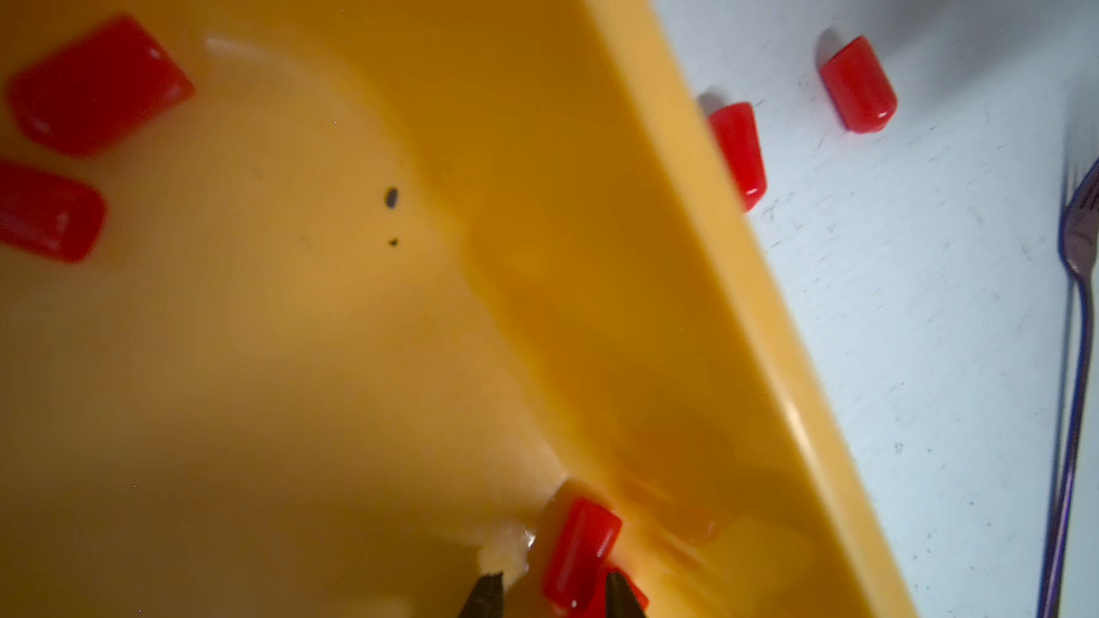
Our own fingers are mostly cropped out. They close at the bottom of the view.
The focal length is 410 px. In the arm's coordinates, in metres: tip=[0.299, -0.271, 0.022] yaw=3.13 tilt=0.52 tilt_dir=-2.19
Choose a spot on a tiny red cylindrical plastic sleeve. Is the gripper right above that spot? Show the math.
Tiny red cylindrical plastic sleeve: at (110, 80)
Spot straight below the gripper: (552, 589)
Offset right in the image ≈ -0.076 m
Offset up in the image ≈ 0.095 m
Image right, in the arm's axes = (cos(yaw), sin(yaw)) = (cos(3.13), sin(3.13)) = (-1.000, 0.012)
Image up, in the arm's axes = (-sin(yaw), cos(yaw)) = (-0.012, -1.000)
Move = offset right × image right + offset up × image up = -0.076 × (-1.000, 0.012) + 0.095 × (-0.012, -1.000) = (0.075, -0.096) m
New position = tip + move = (0.299, -0.271) + (0.075, -0.096) = (0.374, -0.367) m
Length of the move = √(0.075² + (-0.096)²) = 0.122 m
Lined up (within 0.02 m)? 0.122 ≥ 0.02, so no
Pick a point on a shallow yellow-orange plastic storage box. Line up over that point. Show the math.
Shallow yellow-orange plastic storage box: at (293, 405)
Spot straight below the gripper: (552, 589)
Offset right in the image ≈ -0.054 m
Offset up in the image ≈ 0.043 m
Image right, in the arm's axes = (cos(yaw), sin(yaw)) = (cos(3.13), sin(3.13)) = (-1.000, 0.012)
Image up, in the arm's axes = (-sin(yaw), cos(yaw)) = (-0.012, -1.000)
Move = offset right × image right + offset up × image up = -0.054 × (-1.000, 0.012) + 0.043 × (-0.012, -1.000) = (0.053, -0.044) m
New position = tip + move = (0.299, -0.271) + (0.053, -0.044) = (0.352, -0.315) m
Length of the move = √(0.053² + (-0.044)²) = 0.069 m
Lined up before the move (within 0.02 m)? 0.069 ≥ 0.02, so no
